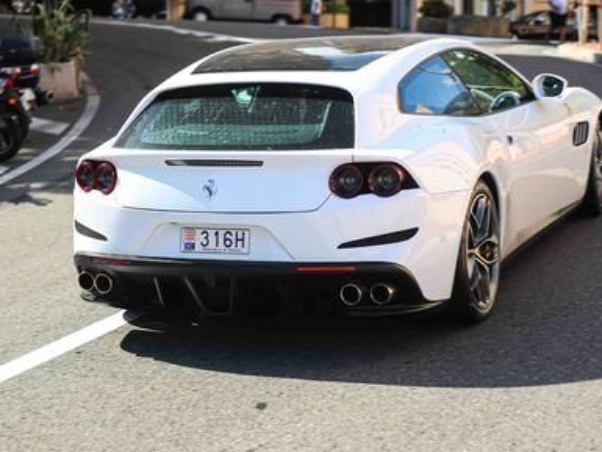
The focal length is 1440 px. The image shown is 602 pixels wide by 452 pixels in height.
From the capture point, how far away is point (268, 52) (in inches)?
289

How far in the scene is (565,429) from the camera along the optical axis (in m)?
5.16

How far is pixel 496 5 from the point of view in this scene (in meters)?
50.6

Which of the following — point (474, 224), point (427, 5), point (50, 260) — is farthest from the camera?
point (427, 5)

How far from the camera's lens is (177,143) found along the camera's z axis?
656 centimetres

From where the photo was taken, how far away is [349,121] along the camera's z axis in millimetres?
6375

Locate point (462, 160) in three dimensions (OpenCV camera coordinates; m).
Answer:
(0.74, -0.30, 6.66)

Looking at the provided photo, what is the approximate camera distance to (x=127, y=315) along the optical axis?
23.9 feet

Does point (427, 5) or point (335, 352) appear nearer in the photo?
point (335, 352)

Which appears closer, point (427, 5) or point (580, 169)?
point (580, 169)

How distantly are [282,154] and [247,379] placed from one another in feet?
3.21

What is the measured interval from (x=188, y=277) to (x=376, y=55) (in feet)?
5.25

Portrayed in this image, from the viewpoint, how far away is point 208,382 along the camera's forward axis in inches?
235

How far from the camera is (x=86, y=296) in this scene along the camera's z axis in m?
6.66

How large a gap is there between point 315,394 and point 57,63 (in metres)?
14.8

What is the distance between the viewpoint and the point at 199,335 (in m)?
6.83

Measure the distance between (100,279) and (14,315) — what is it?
41.9 inches

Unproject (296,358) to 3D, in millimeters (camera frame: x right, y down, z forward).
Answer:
(-21, 581, 6328)

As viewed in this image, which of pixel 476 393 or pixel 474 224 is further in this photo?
pixel 474 224

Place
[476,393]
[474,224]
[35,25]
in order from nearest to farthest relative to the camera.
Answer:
[476,393]
[474,224]
[35,25]

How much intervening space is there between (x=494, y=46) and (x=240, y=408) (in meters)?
24.3

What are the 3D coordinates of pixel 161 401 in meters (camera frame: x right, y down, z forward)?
(-0.55, 0.69, 5.70)

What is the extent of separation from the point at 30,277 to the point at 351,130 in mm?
2816
